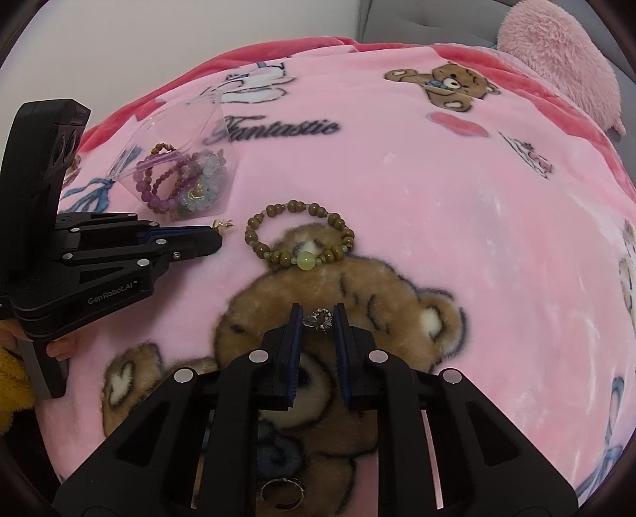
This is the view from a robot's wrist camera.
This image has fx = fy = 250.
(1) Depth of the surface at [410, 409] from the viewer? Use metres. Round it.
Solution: ~0.05 m.
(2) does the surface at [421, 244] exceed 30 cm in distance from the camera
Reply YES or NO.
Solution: NO.
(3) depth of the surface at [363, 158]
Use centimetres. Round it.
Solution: ~20 cm.
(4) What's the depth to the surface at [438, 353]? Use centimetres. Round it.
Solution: ~11 cm.
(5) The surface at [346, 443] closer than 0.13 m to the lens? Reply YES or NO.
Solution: YES.
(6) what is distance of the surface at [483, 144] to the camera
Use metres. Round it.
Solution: ~0.21 m.
